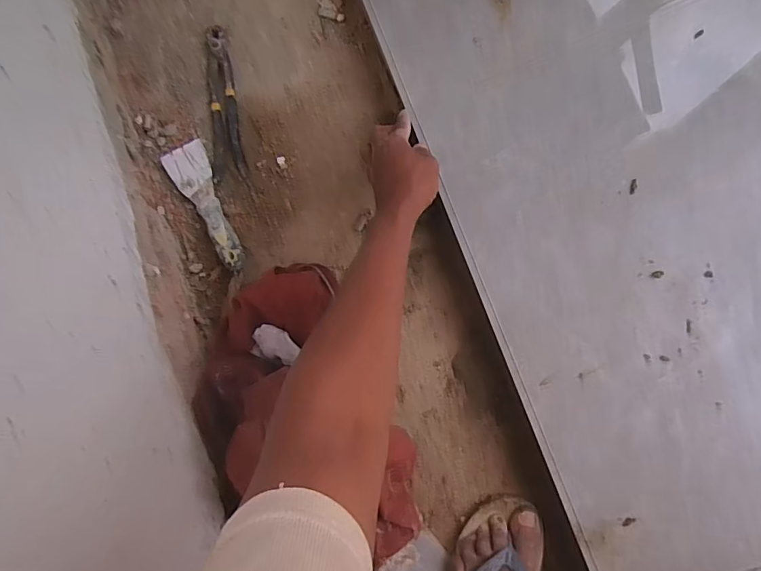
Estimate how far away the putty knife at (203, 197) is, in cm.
63.4
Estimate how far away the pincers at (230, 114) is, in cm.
64.8
